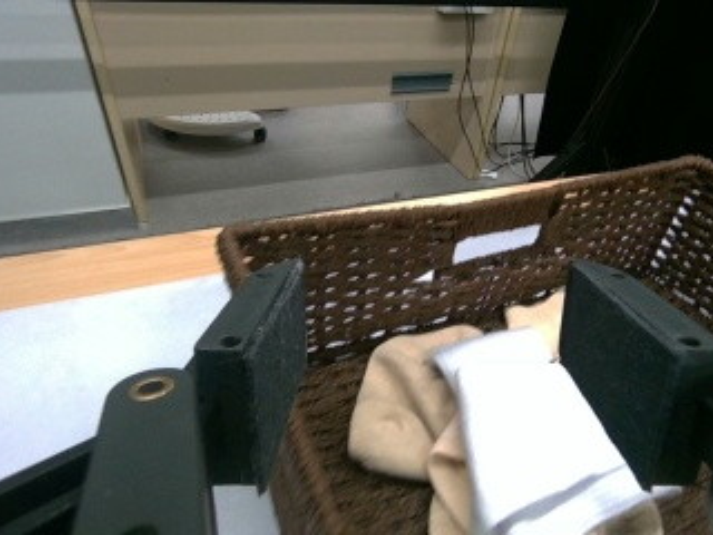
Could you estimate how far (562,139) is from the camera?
1.602 metres

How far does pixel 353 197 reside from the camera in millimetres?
1692

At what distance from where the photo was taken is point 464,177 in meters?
1.848

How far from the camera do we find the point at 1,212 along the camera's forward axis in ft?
4.432

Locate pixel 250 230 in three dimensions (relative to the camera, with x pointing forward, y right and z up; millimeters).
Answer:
(261, -56, 20)

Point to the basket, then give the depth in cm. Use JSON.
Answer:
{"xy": [627, 217], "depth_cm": 38.0}

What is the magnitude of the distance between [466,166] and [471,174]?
4.2cm

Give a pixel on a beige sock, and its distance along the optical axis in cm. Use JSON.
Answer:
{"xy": [402, 402], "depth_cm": 30.6}

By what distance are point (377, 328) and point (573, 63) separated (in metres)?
1.439

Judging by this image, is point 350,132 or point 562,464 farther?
point 350,132

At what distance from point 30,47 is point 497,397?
1326 mm

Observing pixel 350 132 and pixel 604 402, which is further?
pixel 350 132

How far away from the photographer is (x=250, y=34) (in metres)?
1.297

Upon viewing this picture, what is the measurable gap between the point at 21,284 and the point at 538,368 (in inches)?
16.03

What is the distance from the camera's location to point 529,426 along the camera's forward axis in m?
0.253

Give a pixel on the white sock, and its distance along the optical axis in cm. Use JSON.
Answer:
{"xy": [522, 435], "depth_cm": 24.9}

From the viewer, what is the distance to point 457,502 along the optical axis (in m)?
0.251

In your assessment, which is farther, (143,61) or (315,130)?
(315,130)

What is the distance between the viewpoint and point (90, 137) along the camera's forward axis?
1.299m

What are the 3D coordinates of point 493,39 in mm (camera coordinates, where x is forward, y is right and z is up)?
(1518, 440, 731)
